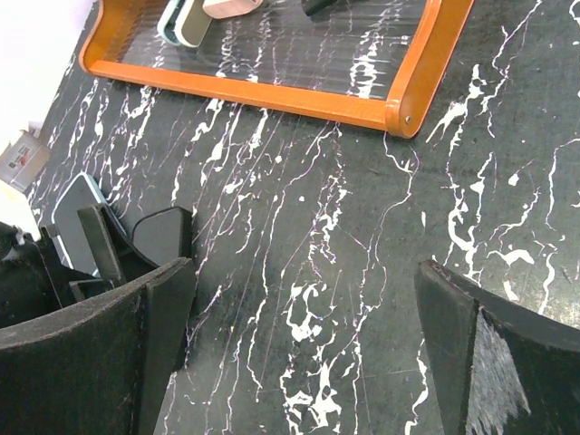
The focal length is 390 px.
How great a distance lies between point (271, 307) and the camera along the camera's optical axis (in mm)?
304

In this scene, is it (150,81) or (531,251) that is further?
(150,81)

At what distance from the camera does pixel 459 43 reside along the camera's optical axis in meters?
0.28

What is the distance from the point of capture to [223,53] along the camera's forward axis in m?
0.44

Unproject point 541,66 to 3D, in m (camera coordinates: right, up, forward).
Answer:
(0.162, 0.097, 0.239)

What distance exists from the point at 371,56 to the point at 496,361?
0.29 metres

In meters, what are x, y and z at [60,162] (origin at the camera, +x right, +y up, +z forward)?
(-0.323, 0.077, 0.581)

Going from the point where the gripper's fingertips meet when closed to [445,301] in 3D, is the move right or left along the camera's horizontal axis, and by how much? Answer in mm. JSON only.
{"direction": "right", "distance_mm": 40}

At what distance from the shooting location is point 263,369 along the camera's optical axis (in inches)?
11.52

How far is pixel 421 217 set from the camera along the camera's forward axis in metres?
0.26

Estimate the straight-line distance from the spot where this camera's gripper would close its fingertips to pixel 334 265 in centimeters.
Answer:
13.8

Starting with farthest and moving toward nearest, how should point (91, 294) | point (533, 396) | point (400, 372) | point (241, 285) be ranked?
point (241, 285), point (91, 294), point (400, 372), point (533, 396)

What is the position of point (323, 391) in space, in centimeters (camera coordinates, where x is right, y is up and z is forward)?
(2.3, -11.6, 26.0)

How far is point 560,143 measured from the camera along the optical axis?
22.0 centimetres

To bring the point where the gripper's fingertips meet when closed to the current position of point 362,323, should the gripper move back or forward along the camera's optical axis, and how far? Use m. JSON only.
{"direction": "forward", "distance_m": 0.110}

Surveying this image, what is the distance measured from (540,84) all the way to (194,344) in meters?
0.32

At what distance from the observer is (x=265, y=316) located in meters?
0.30

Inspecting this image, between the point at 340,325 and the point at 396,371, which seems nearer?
the point at 396,371

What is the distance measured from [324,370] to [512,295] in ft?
0.42

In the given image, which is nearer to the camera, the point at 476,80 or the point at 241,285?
the point at 476,80

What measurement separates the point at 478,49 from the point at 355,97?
9.3 centimetres

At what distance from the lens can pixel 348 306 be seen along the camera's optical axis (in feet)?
0.88

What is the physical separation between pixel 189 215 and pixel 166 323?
0.27 m

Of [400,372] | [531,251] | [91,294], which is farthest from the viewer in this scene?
[91,294]

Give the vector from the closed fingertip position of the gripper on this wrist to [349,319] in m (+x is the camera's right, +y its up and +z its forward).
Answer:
(0.036, -0.050, 0.116)

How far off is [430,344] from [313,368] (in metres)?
0.16

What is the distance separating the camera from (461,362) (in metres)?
0.10
